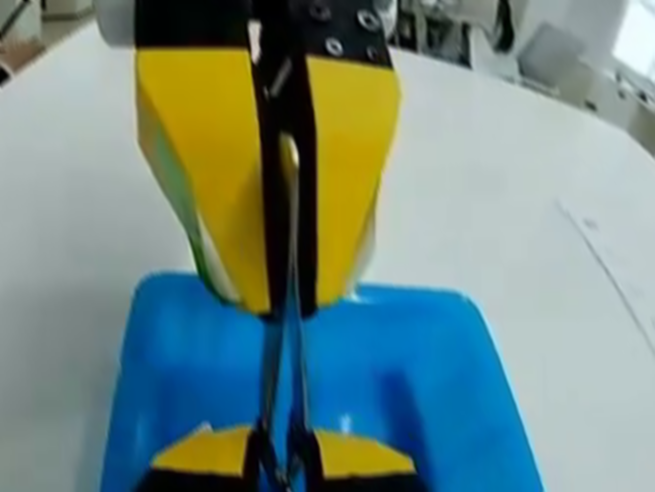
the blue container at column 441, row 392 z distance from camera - 0.16 m
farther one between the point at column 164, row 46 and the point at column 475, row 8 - the point at column 475, row 8
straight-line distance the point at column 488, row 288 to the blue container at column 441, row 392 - 0.11 m
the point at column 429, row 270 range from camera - 0.25 m
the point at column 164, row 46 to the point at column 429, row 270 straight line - 0.21 m
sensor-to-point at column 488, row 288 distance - 0.25 m
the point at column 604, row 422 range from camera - 0.19 m
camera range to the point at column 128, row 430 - 0.09 m
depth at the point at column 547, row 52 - 1.91 m
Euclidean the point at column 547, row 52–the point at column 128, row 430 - 2.50 m
